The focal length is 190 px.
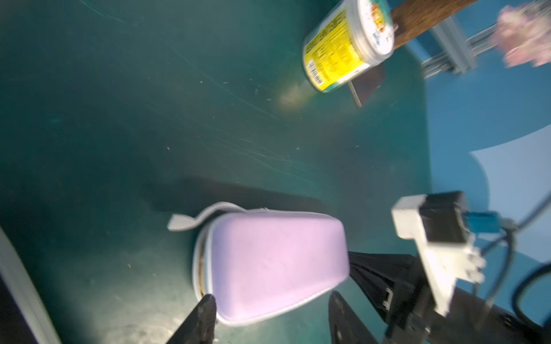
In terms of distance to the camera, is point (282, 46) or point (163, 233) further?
point (282, 46)

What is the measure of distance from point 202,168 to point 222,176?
2.0 cm

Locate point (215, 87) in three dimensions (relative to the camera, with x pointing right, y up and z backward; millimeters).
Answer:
(-56, 86, -189)

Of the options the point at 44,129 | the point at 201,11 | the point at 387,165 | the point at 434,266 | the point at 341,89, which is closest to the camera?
the point at 44,129

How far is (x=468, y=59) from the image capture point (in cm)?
48.4

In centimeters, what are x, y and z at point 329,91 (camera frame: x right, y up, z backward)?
(8.4, 12.3, -28.0)

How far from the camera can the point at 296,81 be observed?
0.830 feet

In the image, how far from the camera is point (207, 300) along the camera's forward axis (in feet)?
0.271

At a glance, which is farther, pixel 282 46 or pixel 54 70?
pixel 282 46

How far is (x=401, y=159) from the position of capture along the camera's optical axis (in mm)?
420

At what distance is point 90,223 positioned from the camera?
133 mm

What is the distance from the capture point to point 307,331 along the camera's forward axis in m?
0.241

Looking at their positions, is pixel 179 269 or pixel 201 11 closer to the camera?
pixel 179 269

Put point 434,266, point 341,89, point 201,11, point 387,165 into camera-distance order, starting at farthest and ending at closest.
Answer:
1. point 387,165
2. point 341,89
3. point 201,11
4. point 434,266

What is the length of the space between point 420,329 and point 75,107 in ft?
1.016

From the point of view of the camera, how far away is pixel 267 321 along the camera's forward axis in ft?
0.686

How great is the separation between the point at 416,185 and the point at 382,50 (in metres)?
0.355

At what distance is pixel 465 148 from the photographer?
1.660ft

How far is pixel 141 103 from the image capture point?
15.4 cm

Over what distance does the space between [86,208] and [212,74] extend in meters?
0.145

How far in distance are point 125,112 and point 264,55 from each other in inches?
6.15

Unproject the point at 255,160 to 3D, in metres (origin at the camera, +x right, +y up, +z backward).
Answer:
(-0.019, 0.020, -0.210)

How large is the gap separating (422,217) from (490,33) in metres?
0.602
